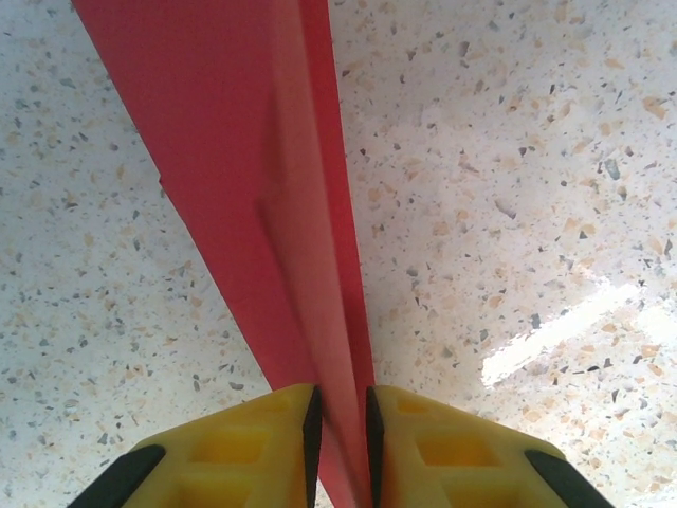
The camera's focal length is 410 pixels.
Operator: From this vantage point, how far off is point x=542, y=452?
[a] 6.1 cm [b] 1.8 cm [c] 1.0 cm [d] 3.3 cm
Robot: [a]
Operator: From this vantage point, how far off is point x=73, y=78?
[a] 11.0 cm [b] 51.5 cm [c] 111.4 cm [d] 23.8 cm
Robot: [a]
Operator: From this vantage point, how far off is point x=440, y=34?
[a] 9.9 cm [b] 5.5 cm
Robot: [a]
